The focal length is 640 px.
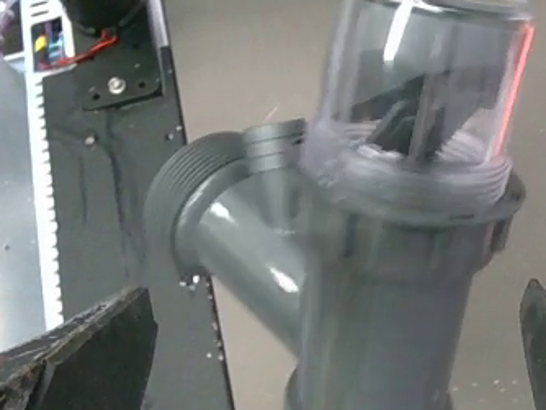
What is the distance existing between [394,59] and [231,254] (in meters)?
0.10

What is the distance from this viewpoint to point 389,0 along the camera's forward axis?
5.54 inches

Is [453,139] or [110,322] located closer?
[110,322]

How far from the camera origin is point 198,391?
0.47 metres

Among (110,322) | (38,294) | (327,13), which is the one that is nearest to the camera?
(110,322)

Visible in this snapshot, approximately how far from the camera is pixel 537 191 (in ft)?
1.55

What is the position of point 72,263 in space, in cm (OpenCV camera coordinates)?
(-15.4, 4.6, 52.3)

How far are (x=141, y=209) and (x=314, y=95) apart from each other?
169 millimetres

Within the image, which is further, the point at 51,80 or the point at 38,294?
the point at 51,80

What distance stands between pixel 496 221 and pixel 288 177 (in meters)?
0.08

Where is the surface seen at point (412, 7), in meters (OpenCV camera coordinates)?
(0.031, -0.044, 0.139)

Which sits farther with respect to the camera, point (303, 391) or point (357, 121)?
point (303, 391)

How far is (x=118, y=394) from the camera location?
5.05 inches

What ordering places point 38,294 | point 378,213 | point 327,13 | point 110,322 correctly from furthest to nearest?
point 327,13 > point 38,294 > point 378,213 > point 110,322

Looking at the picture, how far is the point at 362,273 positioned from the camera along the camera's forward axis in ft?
0.52

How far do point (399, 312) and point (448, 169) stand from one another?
0.04 m

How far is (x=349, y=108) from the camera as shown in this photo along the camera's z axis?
6.02 inches

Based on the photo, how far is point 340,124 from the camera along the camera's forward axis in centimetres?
15.5

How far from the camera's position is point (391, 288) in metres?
0.16

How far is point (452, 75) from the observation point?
142 millimetres

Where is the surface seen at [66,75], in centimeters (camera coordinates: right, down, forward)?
(-17.7, -11.2, 58.3)

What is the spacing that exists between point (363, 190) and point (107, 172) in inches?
16.80
